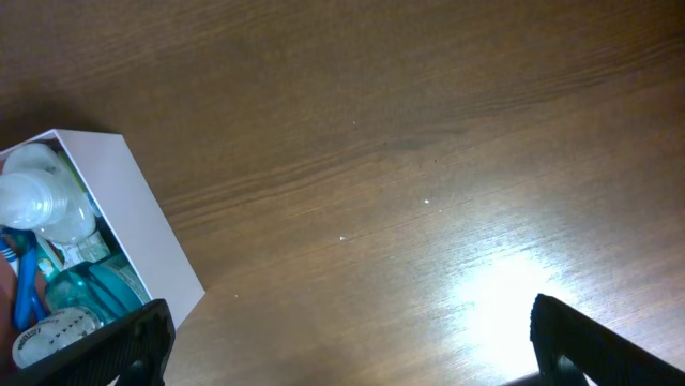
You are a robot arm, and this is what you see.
(1) the depth at pixel [511, 281]?
Solution: The camera's distance to pixel [511, 281] comes out to 0.400 m.
(2) By how much does the camera's distance to pixel [305, 162] exceed its distance to pixel [65, 352]?
Solution: The additional distance from the camera to pixel [305, 162], beyond pixel [65, 352], is 0.305 m.
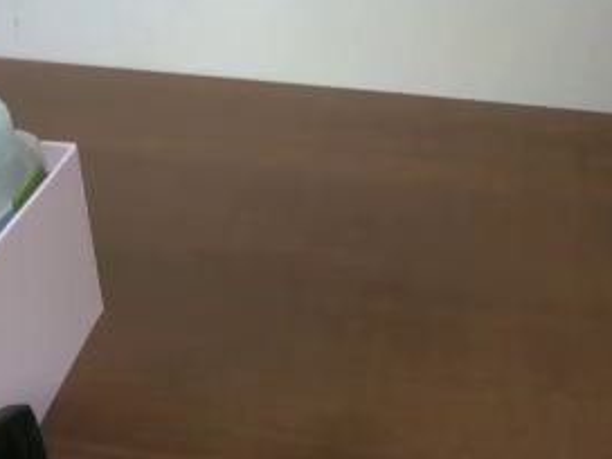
(3) the depth at pixel [30, 235]?
Solution: The camera's distance to pixel [30, 235] comes out to 0.295 m.
